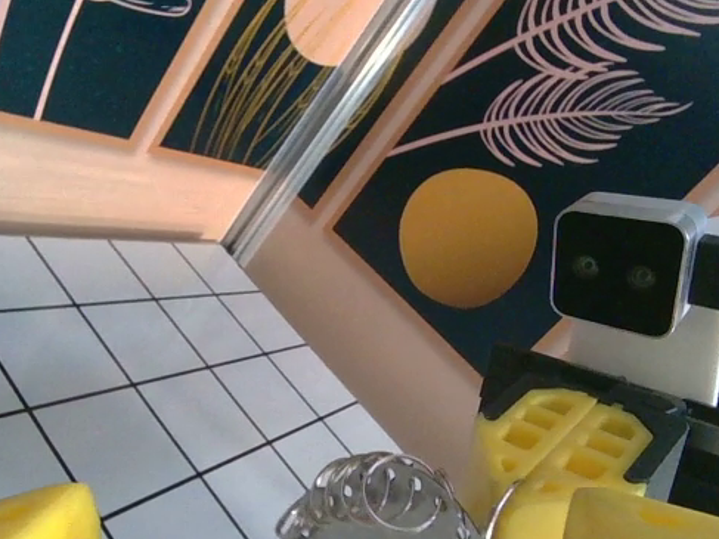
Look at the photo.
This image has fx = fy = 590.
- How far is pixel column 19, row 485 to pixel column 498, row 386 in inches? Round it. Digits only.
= 12
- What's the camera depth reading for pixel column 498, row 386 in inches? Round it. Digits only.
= 9
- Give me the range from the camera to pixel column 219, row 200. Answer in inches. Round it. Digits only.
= 32
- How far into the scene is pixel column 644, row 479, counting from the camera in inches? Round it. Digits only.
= 6
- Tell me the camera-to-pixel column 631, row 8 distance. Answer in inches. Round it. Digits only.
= 26
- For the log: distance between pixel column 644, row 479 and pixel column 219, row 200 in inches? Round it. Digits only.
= 28
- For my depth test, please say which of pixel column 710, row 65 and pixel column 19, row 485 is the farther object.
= pixel column 710, row 65
